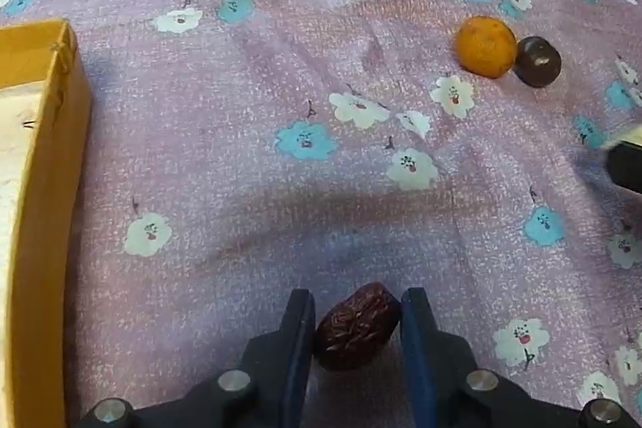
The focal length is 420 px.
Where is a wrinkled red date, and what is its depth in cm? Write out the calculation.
Pixel: (359, 326)
Opposite edges: (317, 362), (396, 298)
Span in pixels = √((396 − 317)² + (362 − 298)²) = 102 px
True span ≈ 3.0 cm
Distance from the camera = focal length × true span ÷ span in pixels = 420 × 3.0 ÷ 102 = 12.4 cm
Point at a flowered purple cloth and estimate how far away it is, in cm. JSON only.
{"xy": [293, 12], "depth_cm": 20.2}
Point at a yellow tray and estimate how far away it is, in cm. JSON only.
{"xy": [57, 160], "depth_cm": 11.9}
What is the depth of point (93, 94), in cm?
16.2
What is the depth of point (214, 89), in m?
0.17
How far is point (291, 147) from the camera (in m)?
0.16
